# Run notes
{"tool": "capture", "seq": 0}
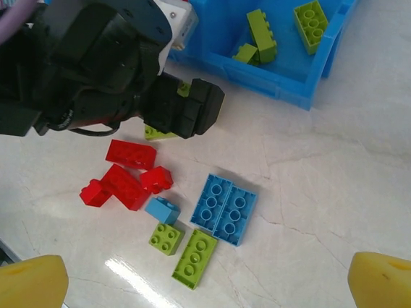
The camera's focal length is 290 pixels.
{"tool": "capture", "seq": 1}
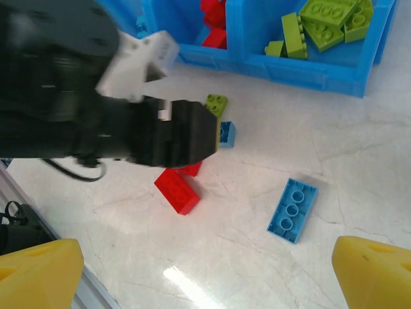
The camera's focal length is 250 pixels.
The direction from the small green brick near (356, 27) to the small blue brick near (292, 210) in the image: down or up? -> down
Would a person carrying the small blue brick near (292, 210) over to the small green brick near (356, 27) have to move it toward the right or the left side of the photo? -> right
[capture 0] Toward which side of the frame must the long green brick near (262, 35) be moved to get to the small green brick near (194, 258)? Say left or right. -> left
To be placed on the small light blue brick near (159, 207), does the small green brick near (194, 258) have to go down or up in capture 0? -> up
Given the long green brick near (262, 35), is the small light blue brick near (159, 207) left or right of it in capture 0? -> left
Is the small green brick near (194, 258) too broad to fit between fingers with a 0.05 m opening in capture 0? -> no
